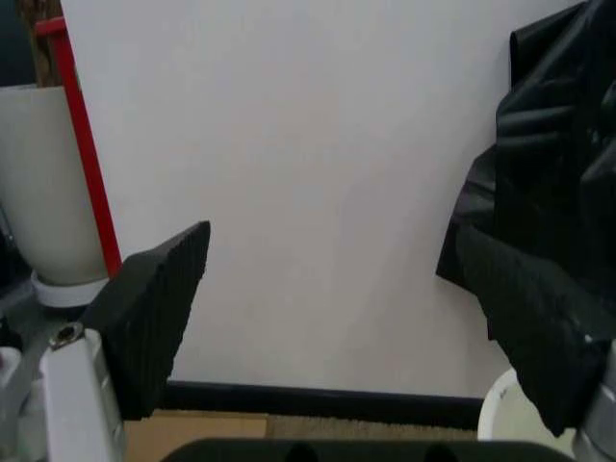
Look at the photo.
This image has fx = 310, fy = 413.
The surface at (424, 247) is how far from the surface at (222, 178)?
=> I get 269 millimetres.
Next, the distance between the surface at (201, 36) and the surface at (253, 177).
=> I'd say 144 millimetres.
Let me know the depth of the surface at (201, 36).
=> About 384 millimetres.
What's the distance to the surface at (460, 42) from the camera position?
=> The surface at (460, 42) sits about 360 millimetres away.
